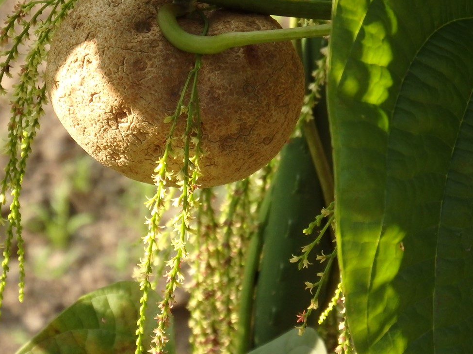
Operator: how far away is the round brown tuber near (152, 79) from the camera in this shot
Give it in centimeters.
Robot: approx. 37.0 centimeters
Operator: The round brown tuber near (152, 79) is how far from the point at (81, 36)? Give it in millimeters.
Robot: approx. 33 millimeters
